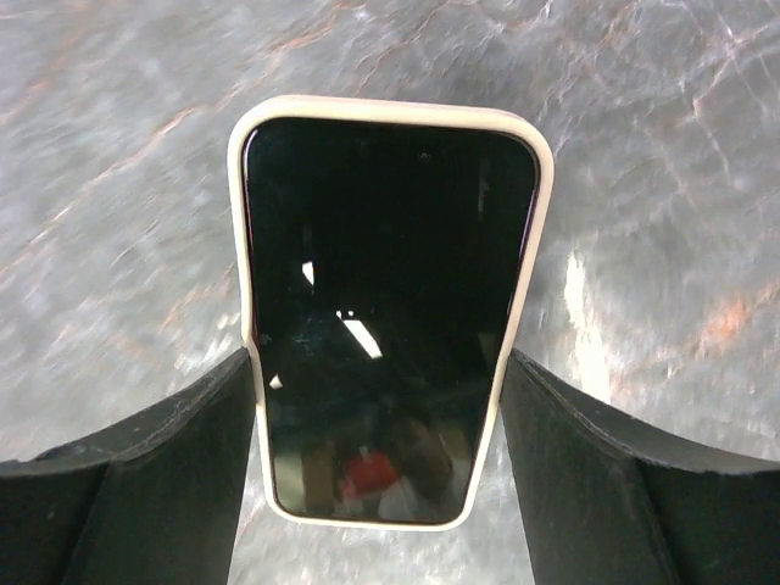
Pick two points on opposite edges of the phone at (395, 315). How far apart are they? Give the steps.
Actual span ≈ 7.5 cm
Opposite edges: (242, 304), (517, 324)
Span in the image = √((517 - 242)² + (324 - 304)²) = 276 px
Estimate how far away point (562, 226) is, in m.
0.173
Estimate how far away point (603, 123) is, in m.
0.164
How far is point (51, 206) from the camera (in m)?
0.218
